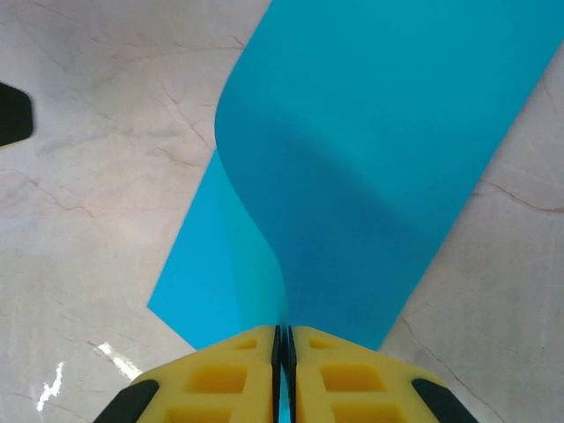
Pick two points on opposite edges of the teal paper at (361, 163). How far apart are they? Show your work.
Physical size: about 10.2 cm
Edge pixels: (227, 84), (455, 218)
Size in pixels = sqrt((455 - 227)^2 + (218 - 84)^2) = 264 px
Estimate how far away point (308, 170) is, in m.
0.130
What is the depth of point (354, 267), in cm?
12.2
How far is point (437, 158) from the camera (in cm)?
11.2
